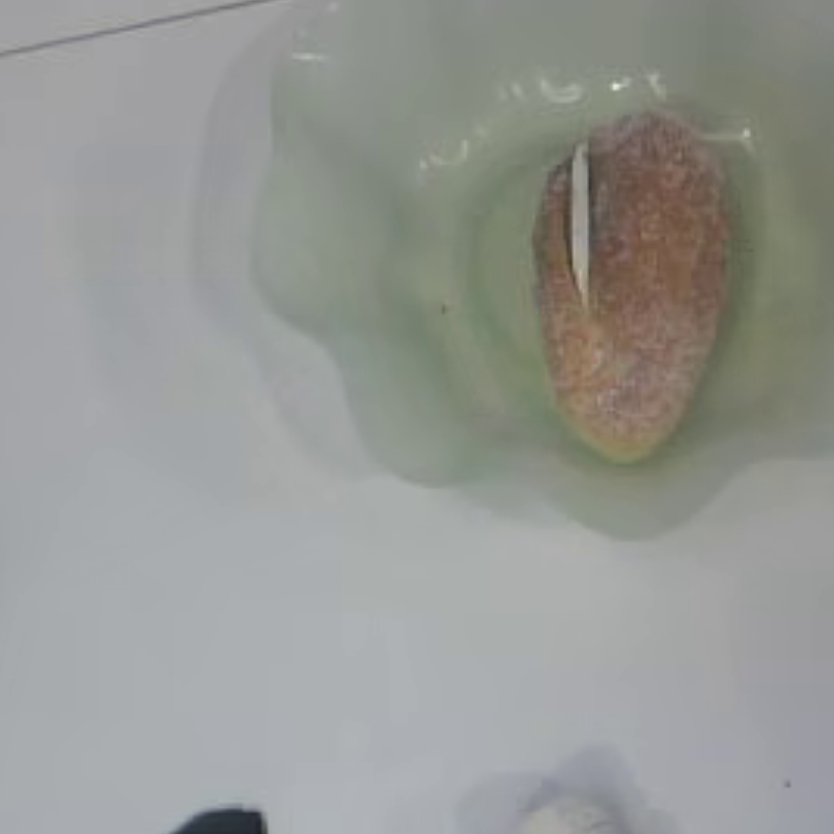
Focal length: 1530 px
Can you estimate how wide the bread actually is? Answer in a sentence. My estimate is 2.2 inches.
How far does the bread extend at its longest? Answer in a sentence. I make the bread about 4.3 inches.
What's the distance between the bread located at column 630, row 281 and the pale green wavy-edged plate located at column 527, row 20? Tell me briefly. 4.8 inches
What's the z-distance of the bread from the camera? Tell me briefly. Estimated at 17.9 inches.
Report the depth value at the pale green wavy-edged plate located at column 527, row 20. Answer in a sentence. Its depth is about 20.4 inches.
